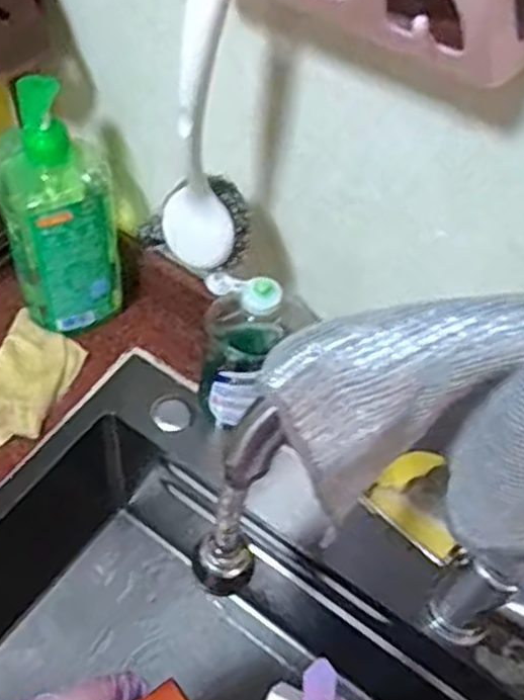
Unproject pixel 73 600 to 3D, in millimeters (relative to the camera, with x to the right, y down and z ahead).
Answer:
(-202, 269, 790)

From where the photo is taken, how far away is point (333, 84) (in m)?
0.511

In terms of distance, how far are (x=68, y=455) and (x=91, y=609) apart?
0.204 metres

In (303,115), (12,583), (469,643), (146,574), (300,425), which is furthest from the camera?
(146,574)

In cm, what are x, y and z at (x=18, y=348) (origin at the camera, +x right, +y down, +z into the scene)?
(-23.5, -0.1, 72.1)

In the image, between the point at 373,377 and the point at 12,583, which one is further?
the point at 12,583

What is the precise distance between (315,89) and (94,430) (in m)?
0.360

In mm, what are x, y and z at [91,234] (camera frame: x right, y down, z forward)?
(-146, -97, 651)

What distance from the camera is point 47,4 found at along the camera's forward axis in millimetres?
584

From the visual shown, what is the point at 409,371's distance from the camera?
1.012 ft

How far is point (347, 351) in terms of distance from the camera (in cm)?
30.3

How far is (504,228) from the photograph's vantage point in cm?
51.6

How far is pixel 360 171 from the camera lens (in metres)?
0.550

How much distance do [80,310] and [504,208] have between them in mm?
387

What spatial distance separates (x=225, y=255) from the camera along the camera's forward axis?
1.846ft

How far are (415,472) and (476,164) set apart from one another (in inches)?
7.62

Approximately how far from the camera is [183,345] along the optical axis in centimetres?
74.2

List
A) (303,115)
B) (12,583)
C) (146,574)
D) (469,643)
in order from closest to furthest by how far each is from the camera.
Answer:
(303,115), (469,643), (12,583), (146,574)

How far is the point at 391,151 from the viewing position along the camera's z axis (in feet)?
1.723

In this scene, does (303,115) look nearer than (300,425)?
No

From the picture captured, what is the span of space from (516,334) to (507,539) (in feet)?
0.475

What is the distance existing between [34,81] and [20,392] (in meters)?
0.281
